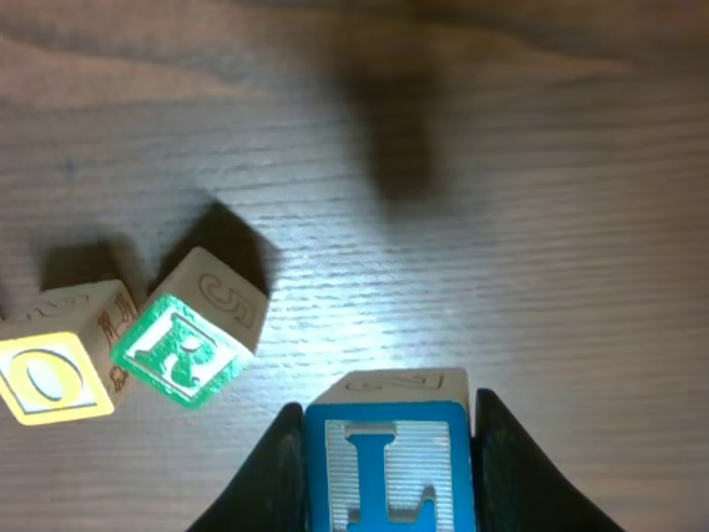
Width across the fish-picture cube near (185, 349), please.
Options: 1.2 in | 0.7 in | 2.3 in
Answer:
1.2 in
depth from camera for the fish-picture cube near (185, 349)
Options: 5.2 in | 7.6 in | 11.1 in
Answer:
5.2 in
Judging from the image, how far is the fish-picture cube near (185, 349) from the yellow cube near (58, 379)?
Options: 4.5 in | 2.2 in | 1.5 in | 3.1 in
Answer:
1.5 in
